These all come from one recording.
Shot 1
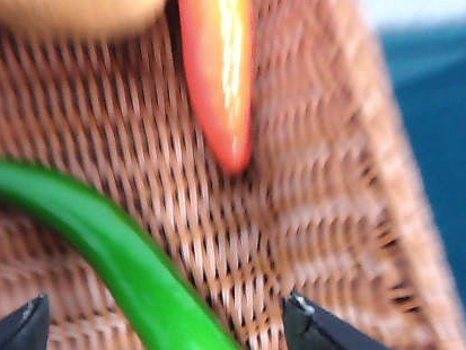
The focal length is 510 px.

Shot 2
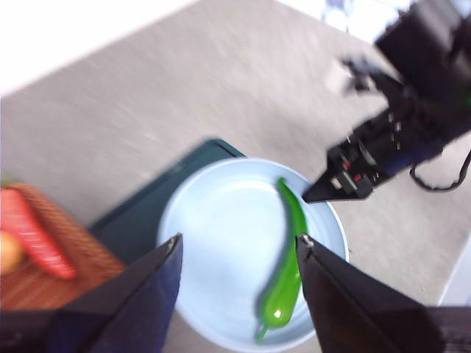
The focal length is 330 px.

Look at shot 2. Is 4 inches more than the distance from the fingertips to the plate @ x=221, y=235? Nope
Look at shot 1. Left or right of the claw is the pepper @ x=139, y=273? Left
